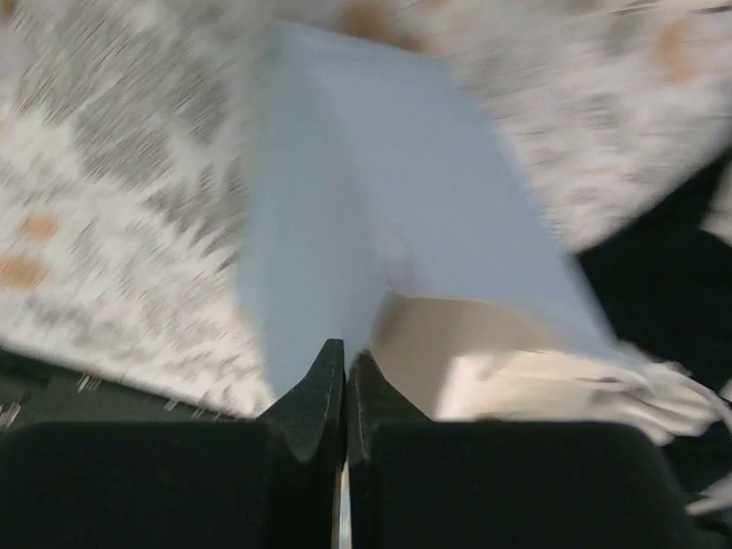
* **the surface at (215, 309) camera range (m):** 0.409
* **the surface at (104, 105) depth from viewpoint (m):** 0.292
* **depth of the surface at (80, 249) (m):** 0.336
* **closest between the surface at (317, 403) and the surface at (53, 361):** surface at (317, 403)
